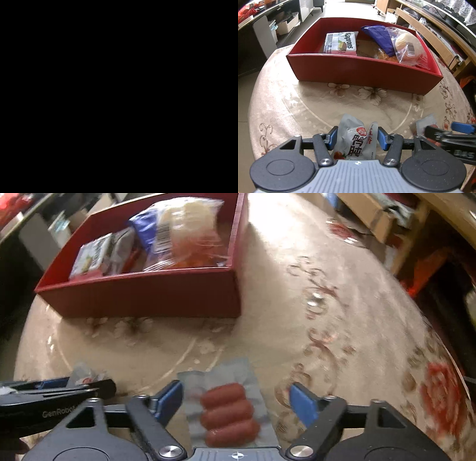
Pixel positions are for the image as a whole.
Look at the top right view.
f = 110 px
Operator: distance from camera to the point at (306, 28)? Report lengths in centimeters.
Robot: It's about 83.8 cm away.
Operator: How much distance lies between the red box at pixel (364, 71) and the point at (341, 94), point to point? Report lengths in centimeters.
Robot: Approximately 5.8 cm.
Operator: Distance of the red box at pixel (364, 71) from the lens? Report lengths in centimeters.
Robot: About 16.9 cm.
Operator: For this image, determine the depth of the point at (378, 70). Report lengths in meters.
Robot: Depth: 0.164 m.
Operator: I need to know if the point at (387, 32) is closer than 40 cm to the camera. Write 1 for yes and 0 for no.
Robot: 1
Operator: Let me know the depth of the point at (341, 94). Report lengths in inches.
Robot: Close to 7.7 in.
